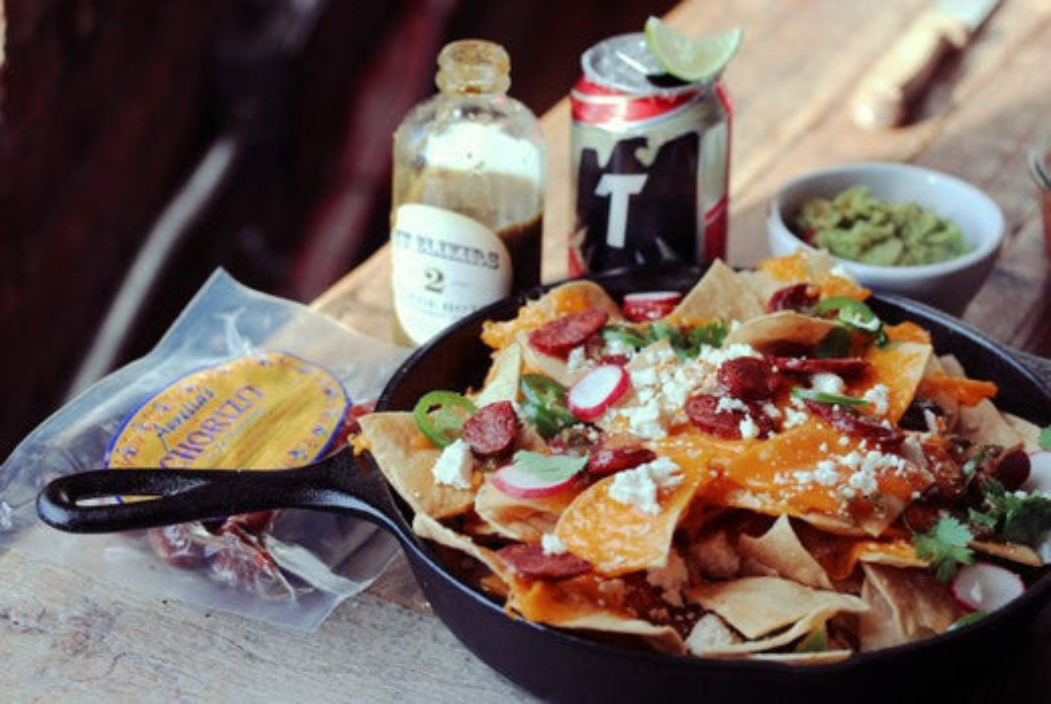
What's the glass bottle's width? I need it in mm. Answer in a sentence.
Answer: The span of the glass bottle from edge to edge is 63 mm.
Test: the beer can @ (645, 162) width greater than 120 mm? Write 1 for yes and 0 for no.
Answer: 0
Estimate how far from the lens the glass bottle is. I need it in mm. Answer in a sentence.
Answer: In camera coordinates, the glass bottle has a depth of 859 mm.
